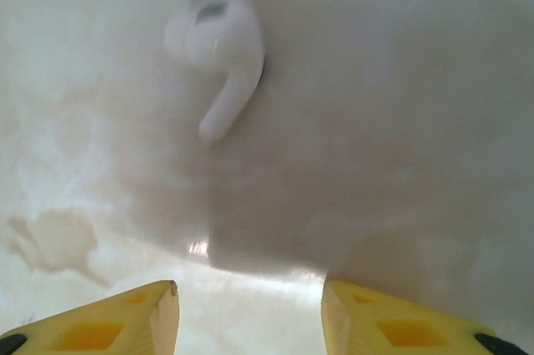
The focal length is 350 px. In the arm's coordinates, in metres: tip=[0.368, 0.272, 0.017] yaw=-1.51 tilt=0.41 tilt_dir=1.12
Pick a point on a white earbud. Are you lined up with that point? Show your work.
White earbud: at (215, 37)
Spot straight below the gripper: (258, 284)
Gap right in the image ~ -0.011 m
Gap up in the image ~ 0.066 m
Image right, in the arm's axes = (cos(yaw), sin(yaw)) = (cos(-1.51), sin(-1.51)) = (0.061, -0.998)
Image up, in the arm's axes = (-sin(yaw), cos(yaw)) = (0.998, 0.061)
Move = gap right * image right + gap up * image up = -0.011 * (0.061, -0.998) + 0.066 * (0.998, 0.061) = (0.065, 0.015) m
New position = tip + move = (0.368, 0.272) + (0.065, 0.015) = (0.433, 0.287) m
Distance to move = sqrt(0.065**2 + 0.015**2) = 0.067 m
Lined up (within 0.02 m)? 0.067 >= 0.02, so no
